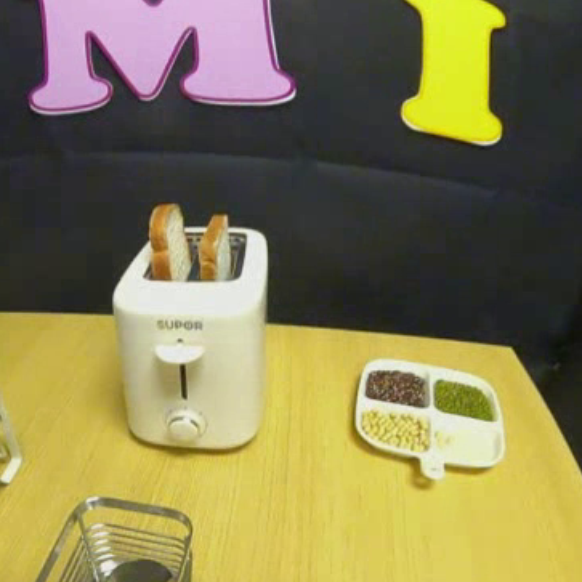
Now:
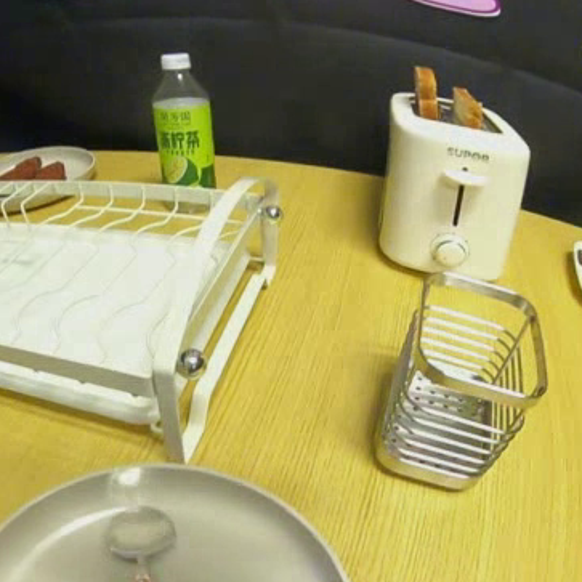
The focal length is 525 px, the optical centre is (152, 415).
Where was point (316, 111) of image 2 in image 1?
[105, 250]
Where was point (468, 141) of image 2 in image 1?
[187, 305]
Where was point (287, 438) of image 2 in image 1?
out of view
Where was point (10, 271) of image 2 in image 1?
out of view
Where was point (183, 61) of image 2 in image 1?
out of view
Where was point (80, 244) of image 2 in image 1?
out of view
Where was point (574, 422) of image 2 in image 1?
out of view
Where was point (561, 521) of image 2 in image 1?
out of view
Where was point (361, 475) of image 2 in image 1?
out of view
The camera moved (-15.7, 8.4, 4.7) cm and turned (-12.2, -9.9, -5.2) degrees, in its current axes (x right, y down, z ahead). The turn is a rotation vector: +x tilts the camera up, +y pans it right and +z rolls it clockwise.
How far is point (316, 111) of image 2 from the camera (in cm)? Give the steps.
Same point in image 1: (105, 250)
Lens distortion: too large to triangulate
Depth by eye ≈ 62.6 cm
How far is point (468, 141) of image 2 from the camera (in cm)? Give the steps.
Same point in image 1: (187, 305)
Lens distortion: too large to triangulate
Depth by eye ≈ 31.7 cm
